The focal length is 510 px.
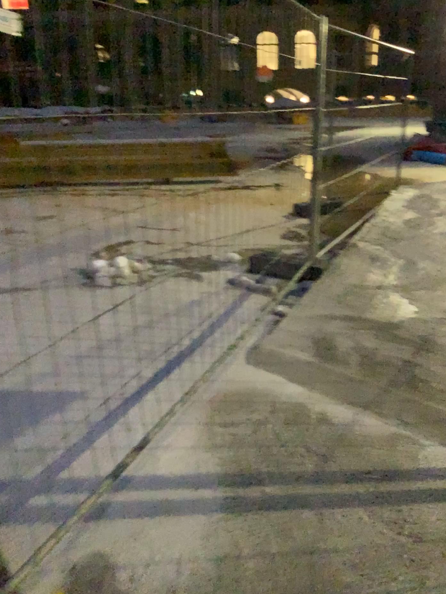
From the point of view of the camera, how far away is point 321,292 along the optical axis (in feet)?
12.3

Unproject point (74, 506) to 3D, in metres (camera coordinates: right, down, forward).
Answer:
(-0.54, 0.76, 1.86)

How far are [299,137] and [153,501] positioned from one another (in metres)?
2.61

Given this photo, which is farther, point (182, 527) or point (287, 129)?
point (287, 129)

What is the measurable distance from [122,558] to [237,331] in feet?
5.76

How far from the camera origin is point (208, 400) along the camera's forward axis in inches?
100

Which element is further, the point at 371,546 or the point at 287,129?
the point at 287,129

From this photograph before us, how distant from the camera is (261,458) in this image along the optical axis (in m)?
2.14

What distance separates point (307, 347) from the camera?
300 centimetres

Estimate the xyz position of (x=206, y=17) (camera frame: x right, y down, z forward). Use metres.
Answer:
(-0.07, -1.13, 2.05)

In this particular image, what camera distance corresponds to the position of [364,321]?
327cm

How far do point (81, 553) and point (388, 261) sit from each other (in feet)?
11.1

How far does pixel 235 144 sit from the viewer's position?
8.34 feet

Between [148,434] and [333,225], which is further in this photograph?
[333,225]

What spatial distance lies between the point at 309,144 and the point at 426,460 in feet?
8.23

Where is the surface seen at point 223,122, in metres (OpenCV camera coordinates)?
(0.00, -0.81, 2.37)

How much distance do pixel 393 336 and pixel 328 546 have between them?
1.64m

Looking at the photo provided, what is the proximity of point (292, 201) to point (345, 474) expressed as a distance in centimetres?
209

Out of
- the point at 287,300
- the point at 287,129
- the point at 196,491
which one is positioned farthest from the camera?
the point at 287,300

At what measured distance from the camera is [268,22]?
9.12 ft

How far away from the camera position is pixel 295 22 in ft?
10.6

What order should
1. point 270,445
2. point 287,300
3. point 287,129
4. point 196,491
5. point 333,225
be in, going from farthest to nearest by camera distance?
point 333,225 > point 287,300 > point 287,129 > point 270,445 > point 196,491

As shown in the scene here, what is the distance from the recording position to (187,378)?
9.02 feet
